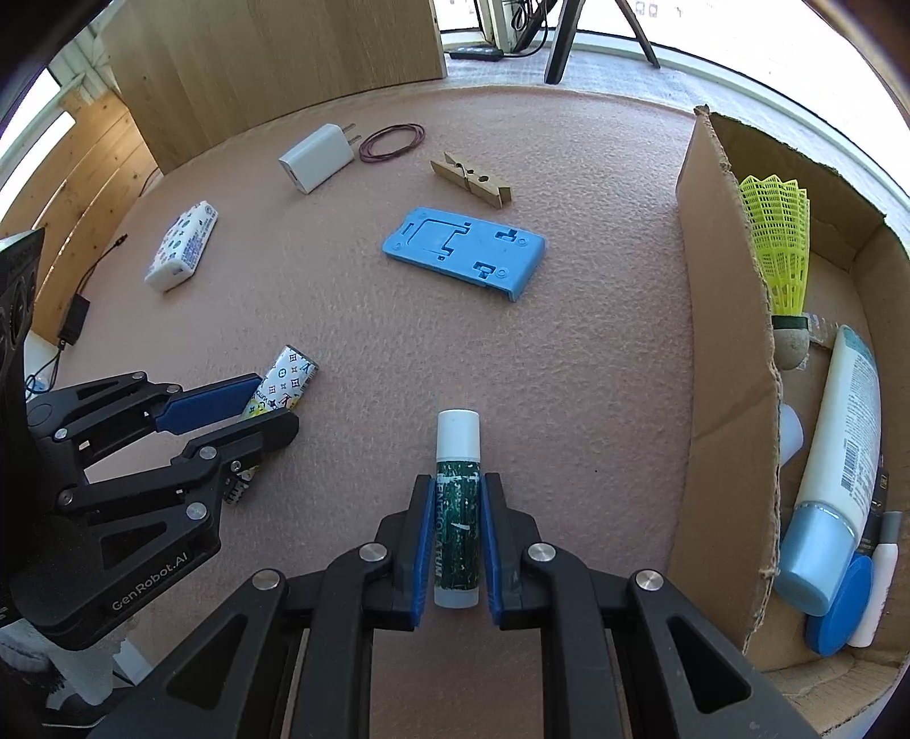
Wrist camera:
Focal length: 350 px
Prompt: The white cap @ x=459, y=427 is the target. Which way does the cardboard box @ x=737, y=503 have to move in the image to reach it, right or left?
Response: left

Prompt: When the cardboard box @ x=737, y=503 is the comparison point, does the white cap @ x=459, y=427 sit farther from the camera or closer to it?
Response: farther

